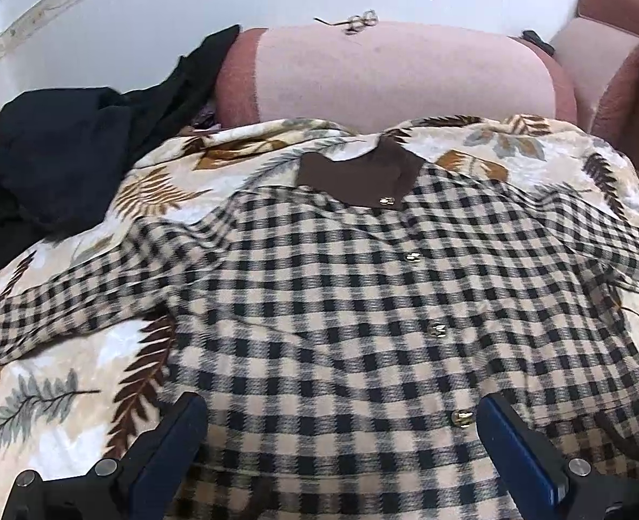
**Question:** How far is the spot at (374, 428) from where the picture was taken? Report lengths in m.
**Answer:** 0.197 metres

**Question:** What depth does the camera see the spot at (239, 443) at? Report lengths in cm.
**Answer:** 19.8 centimetres

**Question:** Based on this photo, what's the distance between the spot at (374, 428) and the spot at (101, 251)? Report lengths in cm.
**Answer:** 40.3 centimetres

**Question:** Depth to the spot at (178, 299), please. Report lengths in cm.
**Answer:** 26.3 centimetres

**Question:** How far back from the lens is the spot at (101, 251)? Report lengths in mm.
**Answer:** 385 millimetres

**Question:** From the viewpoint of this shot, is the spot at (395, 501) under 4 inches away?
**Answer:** No

